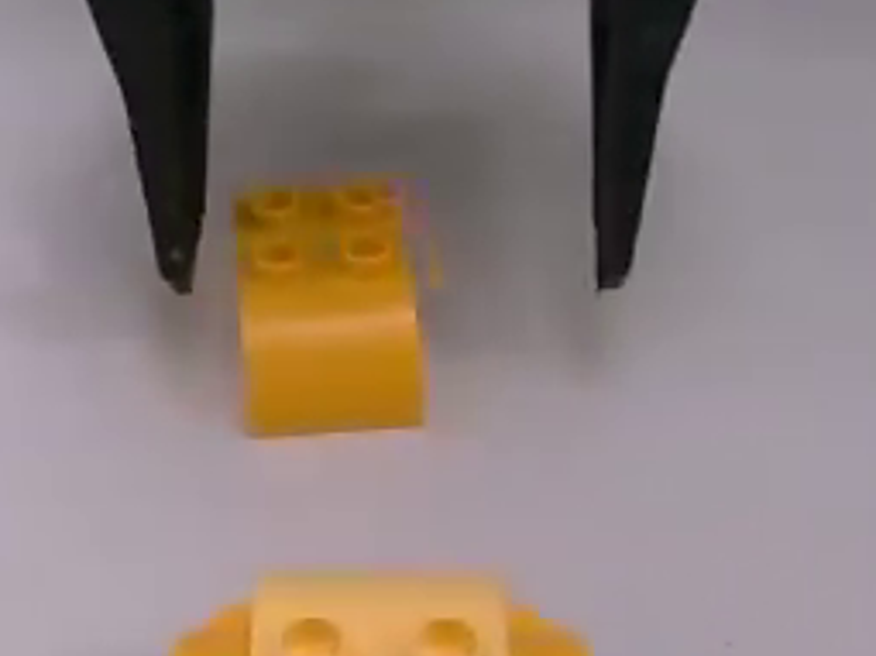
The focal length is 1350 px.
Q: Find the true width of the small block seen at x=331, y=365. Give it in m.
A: 0.03 meters
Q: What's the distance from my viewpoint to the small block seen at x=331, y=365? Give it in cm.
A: 24 centimeters
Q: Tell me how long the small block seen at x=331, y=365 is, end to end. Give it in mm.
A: 48 millimeters
